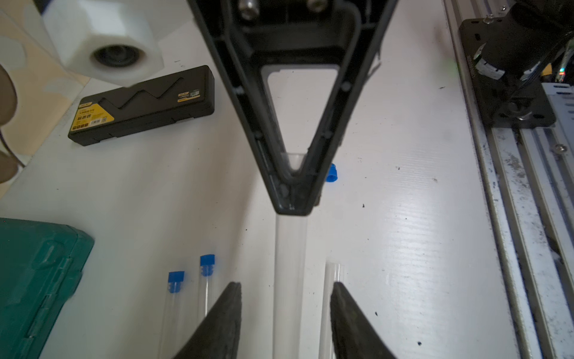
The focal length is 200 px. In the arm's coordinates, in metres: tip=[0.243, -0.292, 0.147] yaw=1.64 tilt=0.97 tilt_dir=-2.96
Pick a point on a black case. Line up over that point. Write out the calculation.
Black case: at (168, 99)
Where the gripper would land: (290, 292)
Gap right in the picture ≈ -0.212 m
Gap up in the picture ≈ 0.262 m
Picture right, in the arm's axes = (cos(yaw), sin(yaw)) = (cos(1.64), sin(1.64)) = (-0.069, 0.998)
Picture up, in the arm's axes = (-sin(yaw), cos(yaw)) = (-0.998, -0.069)
Move = gap right × picture right + gap up × picture up = -0.212 × (-0.069, 0.998) + 0.262 × (-0.998, -0.069) = (-0.247, -0.230) m
Goal = tip + move = (0.243, -0.292) + (-0.247, -0.230) = (-0.004, -0.522) m
Length of the move = √((-0.247)² + (-0.230)²) = 0.338 m
Lined up to begin with (within 0.02 m)? 0.338 ≥ 0.02, so no
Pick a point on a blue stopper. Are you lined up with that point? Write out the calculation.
Blue stopper: at (176, 275)
Where the gripper would land: (290, 292)
Gap right in the picture ≈ -0.145 m
Gap up in the picture ≈ 0.015 m
Picture right, in the arm's axes = (cos(yaw), sin(yaw)) = (cos(1.64), sin(1.64)) = (-0.069, 0.998)
Picture up, in the arm's axes = (-sin(yaw), cos(yaw)) = (-0.998, -0.069)
Move = gap right × picture right + gap up × picture up = -0.145 × (-0.069, 0.998) + 0.015 × (-0.998, -0.069) = (-0.005, -0.146) m
Goal = tip + move = (0.243, -0.292) + (-0.005, -0.146) = (0.238, -0.438) m
Length of the move = √((-0.005)² + (-0.146)²) = 0.146 m
Lined up (within 0.02 m)? 0.146 ≥ 0.02, so no
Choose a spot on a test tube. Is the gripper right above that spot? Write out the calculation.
Test tube: at (170, 322)
Where the gripper would land: (290, 292)
Gap right in the picture ≈ -0.149 m
Gap up in the picture ≈ -0.027 m
Picture right, in the arm's axes = (cos(yaw), sin(yaw)) = (cos(1.64), sin(1.64)) = (-0.069, 0.998)
Picture up, in the arm's axes = (-sin(yaw), cos(yaw)) = (-0.998, -0.069)
Move = gap right × picture right + gap up × picture up = -0.149 × (-0.069, 0.998) + (-0.027) × (-0.998, -0.069) = (0.037, -0.147) m
Goal = tip + move = (0.243, -0.292) + (0.037, -0.147) = (0.280, -0.439) m
Length of the move = √(0.037² + (-0.147)²) = 0.152 m
Lined up (within 0.02 m)? 0.152 ≥ 0.02, so no
